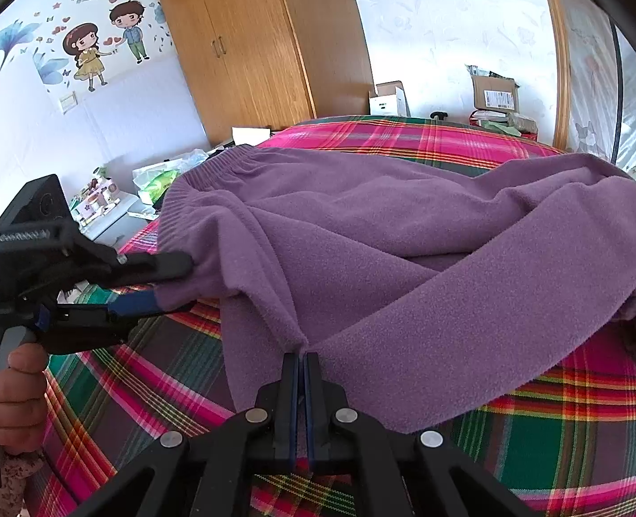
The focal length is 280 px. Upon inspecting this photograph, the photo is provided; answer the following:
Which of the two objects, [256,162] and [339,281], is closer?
[339,281]

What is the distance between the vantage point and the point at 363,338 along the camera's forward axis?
114mm

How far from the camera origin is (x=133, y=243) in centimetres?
27.8

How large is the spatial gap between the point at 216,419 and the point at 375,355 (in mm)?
89

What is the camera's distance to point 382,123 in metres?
0.43

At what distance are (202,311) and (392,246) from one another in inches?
5.33

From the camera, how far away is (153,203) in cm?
71.9

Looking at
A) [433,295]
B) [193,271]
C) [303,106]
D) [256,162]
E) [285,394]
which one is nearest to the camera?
[285,394]

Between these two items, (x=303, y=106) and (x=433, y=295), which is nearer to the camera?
(x=433, y=295)

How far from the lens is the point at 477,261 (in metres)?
0.11

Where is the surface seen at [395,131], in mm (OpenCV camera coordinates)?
(124, -203, 389)

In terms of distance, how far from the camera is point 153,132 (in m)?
1.20

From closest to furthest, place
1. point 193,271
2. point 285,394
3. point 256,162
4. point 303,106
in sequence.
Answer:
point 285,394 < point 193,271 < point 256,162 < point 303,106

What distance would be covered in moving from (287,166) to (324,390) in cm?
24.2

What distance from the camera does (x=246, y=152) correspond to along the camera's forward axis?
30.1cm

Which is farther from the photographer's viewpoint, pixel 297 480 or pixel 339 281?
pixel 339 281

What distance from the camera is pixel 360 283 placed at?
0.468ft

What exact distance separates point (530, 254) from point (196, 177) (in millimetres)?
276

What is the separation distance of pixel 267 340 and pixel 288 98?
110.0 centimetres

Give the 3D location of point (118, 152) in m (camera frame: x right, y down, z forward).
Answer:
(-1.014, -0.591, 1.064)

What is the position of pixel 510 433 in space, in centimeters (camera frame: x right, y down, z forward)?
(9.3, 7.7, 8.4)

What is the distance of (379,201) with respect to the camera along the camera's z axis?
0.642 ft

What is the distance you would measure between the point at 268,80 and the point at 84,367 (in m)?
1.16
